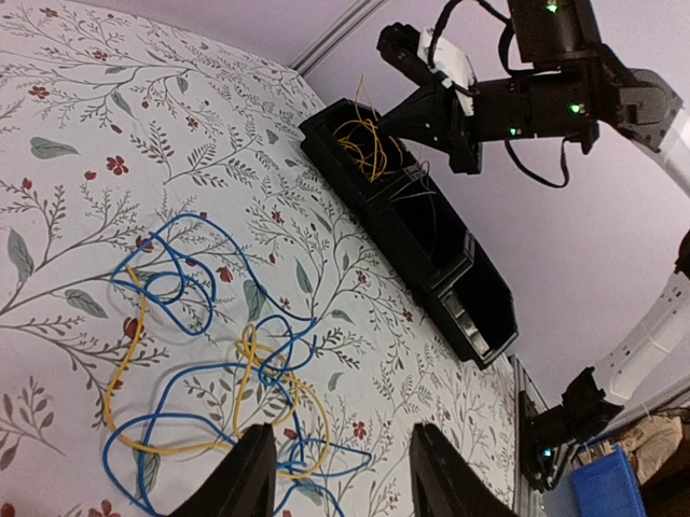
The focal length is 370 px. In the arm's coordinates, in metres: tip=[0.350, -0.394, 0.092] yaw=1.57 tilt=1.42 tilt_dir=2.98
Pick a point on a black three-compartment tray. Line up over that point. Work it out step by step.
Black three-compartment tray: pixel (451, 279)
Where the gripper would land: (195, 482)
Offset right in the picture ≈ 0.215 m
Offset up in the picture ≈ 0.264 m
Picture right, in the arm's axes = (cos(yaw), sin(yaw)) = (cos(1.57), sin(1.57)) = (0.001, 1.000)
Picture up, in the arm's axes = (-sin(yaw), cos(yaw)) = (-1.000, 0.001)
Move = offset right · picture right + offset up · picture up = 0.215 · (0.001, 1.000) + 0.264 · (-1.000, 0.001) = (-0.264, 0.215) m
Target = tip + move = (0.350, -0.394) + (-0.264, 0.215) = (0.086, -0.179) m
Distance to move = √((-0.264)² + 0.215²) = 0.340 m
Lined up before moving (within 0.02 m)? 0.340 ≥ 0.02, so no
